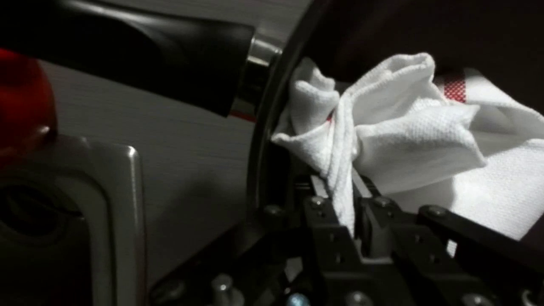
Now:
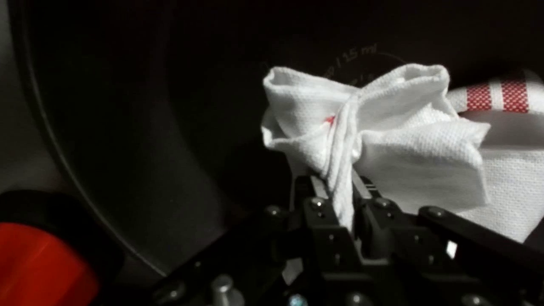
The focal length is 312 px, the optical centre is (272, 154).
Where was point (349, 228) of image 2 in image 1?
moved
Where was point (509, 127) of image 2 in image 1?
out of view
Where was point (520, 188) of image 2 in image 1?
out of view
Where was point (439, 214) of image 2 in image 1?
on the gripper
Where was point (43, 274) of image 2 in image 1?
out of view
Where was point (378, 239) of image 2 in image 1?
on the gripper
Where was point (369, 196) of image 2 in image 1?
on the gripper
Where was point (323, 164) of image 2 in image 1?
moved
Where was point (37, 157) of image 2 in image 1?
hidden
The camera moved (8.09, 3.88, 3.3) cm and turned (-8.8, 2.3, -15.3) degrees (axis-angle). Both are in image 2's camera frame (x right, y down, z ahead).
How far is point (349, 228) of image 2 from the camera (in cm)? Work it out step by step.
Same point in image 1: it moved, so can't triangulate
Depth by eye ≈ 14.1 cm
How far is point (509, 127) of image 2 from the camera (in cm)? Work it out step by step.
Same point in image 1: out of view, so can't triangulate
Depth by eye ≈ 16.5 cm
